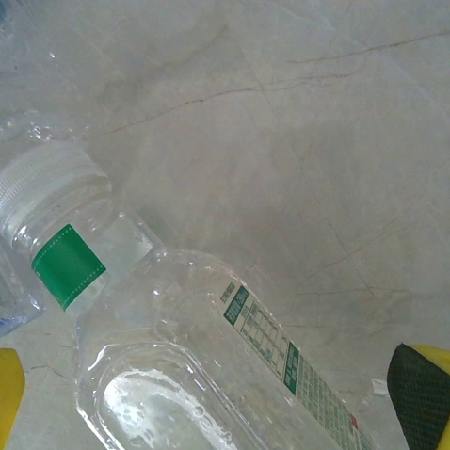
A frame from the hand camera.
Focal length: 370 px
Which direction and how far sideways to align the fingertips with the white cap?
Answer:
left 4.9 cm
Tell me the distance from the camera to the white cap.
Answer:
11.9 cm
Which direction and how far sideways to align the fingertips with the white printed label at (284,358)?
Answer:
right 2.5 cm
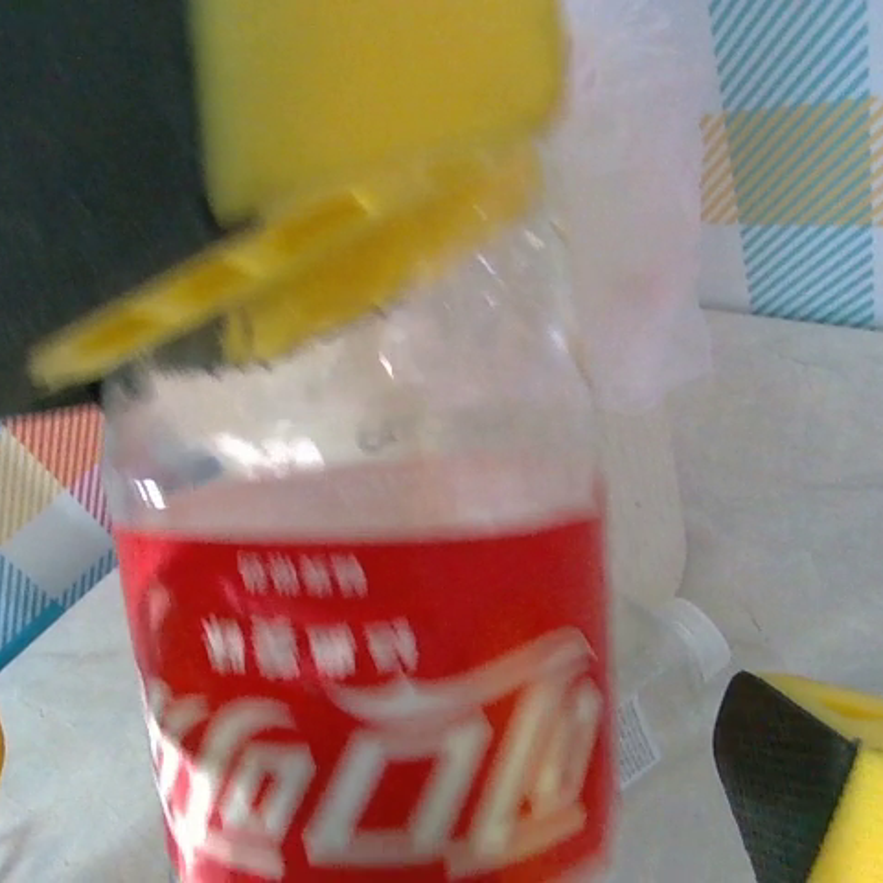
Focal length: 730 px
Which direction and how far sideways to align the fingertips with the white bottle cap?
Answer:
right 16.8 cm
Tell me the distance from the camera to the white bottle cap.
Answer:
35.7 cm
